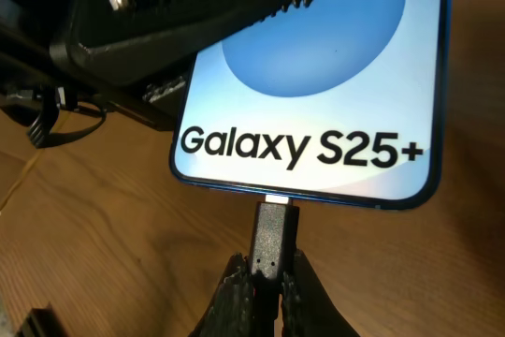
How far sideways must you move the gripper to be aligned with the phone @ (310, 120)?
Right 0.6in.
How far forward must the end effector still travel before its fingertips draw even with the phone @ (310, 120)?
0.3in.
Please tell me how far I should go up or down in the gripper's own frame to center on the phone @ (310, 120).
Up 1.9in.
